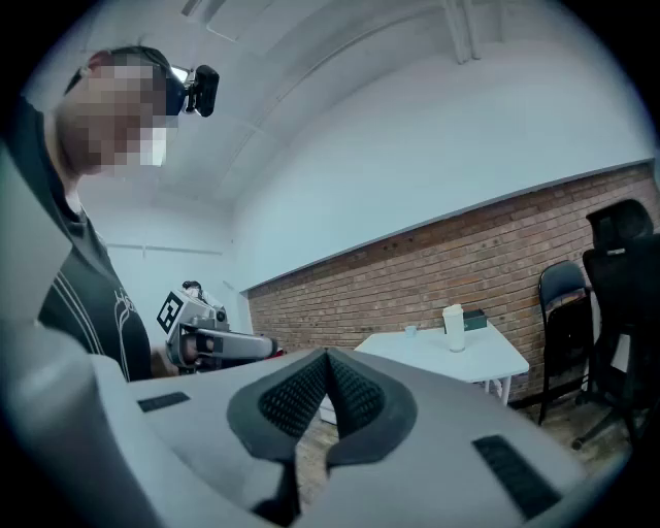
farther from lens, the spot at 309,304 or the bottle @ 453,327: the spot at 309,304
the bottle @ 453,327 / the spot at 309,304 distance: 125 cm
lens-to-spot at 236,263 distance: 237 cm
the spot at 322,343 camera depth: 142 cm
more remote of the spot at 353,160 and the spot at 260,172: the spot at 260,172
